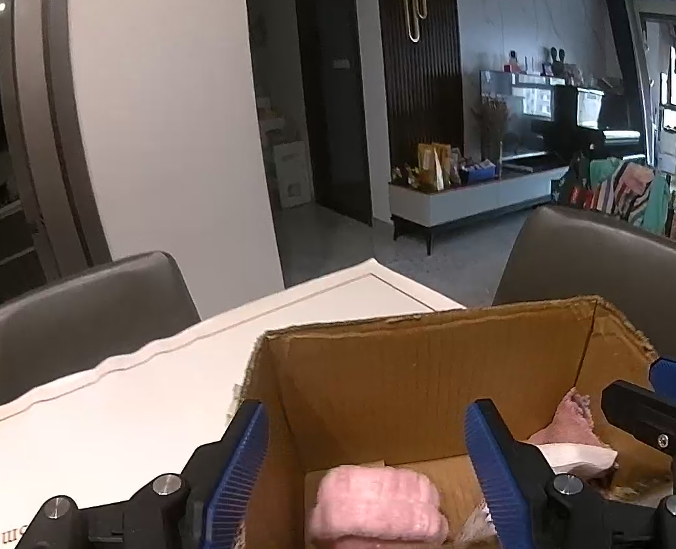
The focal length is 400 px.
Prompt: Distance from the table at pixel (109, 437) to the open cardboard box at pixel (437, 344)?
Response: 361 millimetres

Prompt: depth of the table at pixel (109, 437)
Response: 364 millimetres

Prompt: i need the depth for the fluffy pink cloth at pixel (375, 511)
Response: 207 millimetres

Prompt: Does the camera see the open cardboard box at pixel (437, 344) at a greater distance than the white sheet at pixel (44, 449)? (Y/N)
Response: N

